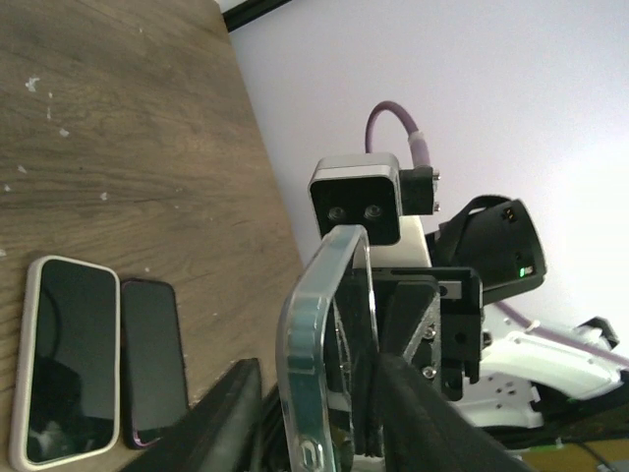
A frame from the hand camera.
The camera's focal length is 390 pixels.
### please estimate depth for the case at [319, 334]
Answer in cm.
about 8.4 centimeters

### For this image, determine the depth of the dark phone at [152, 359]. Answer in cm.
about 36.6 centimeters

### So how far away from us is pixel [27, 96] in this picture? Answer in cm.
about 33.2 centimeters

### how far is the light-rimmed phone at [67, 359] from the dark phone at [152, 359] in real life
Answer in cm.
about 8.6 centimeters

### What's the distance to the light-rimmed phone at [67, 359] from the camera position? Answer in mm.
about 290 millimeters

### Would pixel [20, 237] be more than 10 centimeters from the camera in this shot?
yep

